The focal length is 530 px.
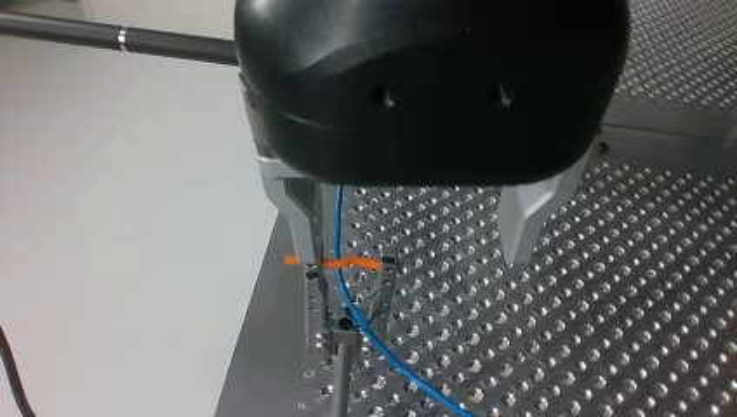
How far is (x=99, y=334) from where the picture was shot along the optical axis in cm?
34.5

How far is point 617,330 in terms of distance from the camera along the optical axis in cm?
37.0

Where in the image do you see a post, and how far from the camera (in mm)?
(341, 365), 227 mm

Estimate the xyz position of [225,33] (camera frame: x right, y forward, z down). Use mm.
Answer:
(-190, 675, -244)

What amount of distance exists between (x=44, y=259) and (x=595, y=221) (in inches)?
17.02

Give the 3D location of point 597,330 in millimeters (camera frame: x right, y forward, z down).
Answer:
(154, 367, 73)

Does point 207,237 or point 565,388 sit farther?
point 207,237

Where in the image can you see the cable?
[339, 230]

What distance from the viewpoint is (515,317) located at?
0.369m

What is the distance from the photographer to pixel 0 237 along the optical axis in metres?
0.401

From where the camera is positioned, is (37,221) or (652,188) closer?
(37,221)

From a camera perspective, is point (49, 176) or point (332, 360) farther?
point (49, 176)

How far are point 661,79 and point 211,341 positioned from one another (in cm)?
57.8

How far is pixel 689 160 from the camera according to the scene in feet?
1.688

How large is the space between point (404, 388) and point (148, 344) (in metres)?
0.165

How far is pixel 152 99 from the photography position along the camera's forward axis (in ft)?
1.832

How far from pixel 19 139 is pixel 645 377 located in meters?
0.553

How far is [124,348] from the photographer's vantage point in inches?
13.27

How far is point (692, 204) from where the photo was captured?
469mm
